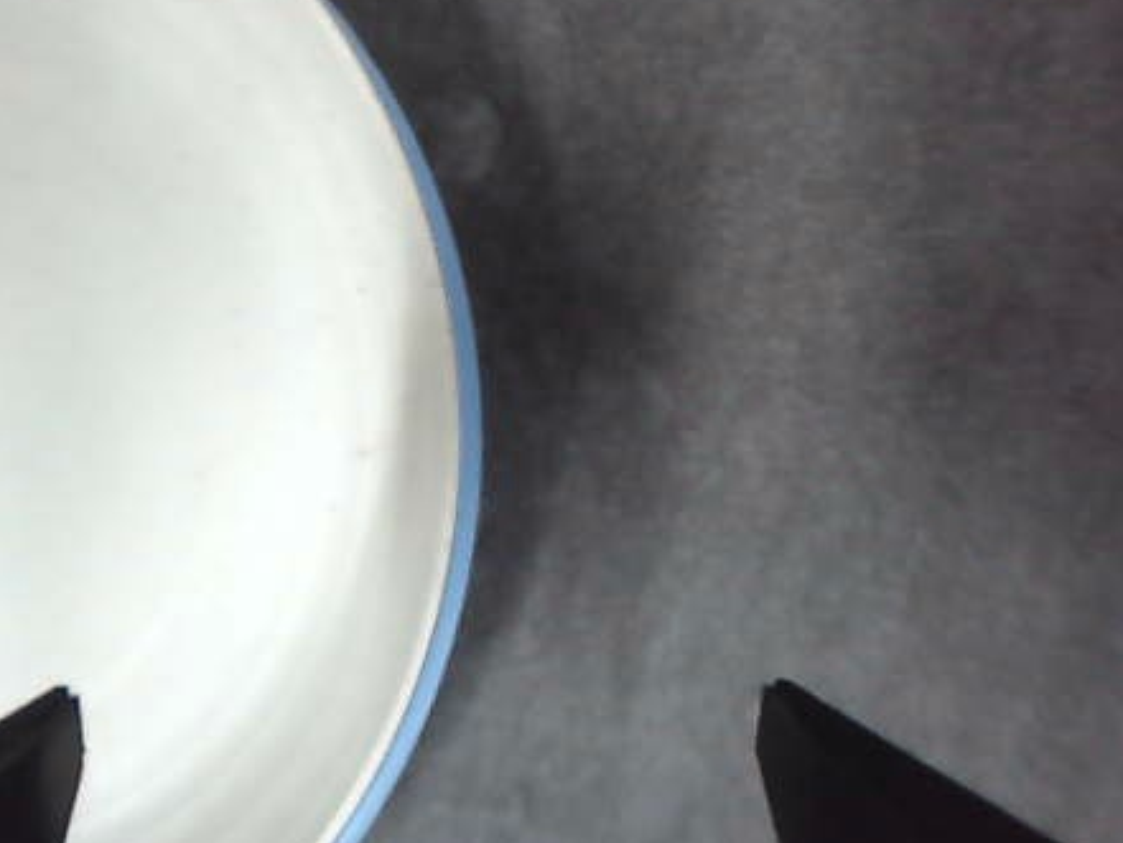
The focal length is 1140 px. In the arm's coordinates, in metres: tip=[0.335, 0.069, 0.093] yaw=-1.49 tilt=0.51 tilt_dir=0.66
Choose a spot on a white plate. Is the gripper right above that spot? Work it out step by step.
White plate: at (31, 360)
Going straight down, the gripper lands at: (534, 652)
Error right in the picture ~ -0.085 m
Error up in the picture ~ 0.048 m
Picture right, in the arm's axes = (cos(yaw), sin(yaw)) = (cos(-1.49), sin(-1.49)) = (0.081, -0.997)
Picture up, in the arm's axes = (-sin(yaw), cos(yaw)) = (0.997, 0.081)
Move = error right * picture right + error up * picture up = -0.085 * (0.081, -0.997) + 0.048 * (0.997, 0.081) = (0.041, 0.089) m
Target = tip + move = (0.335, 0.069) + (0.041, 0.089) = (0.376, 0.158) m
Length of the move = sqrt(0.041**2 + 0.089**2) = 0.098 m
Lined up (within 0.02 m)? 0.098 >= 0.02, so no
